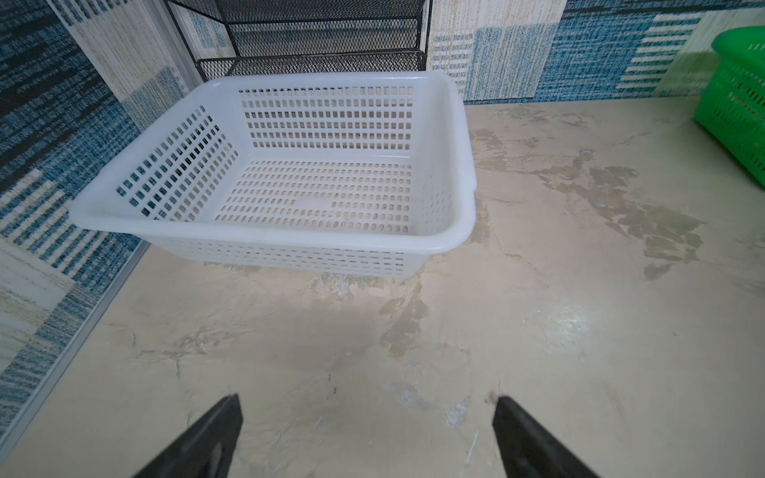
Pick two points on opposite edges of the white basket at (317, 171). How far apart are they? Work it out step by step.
Physical size ≈ 34.9 cm
Edges: (99, 174), (474, 174)
Apparent size = 474 - 99 = 375 px
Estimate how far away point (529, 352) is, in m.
0.232
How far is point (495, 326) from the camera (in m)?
0.248
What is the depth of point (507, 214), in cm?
32.8
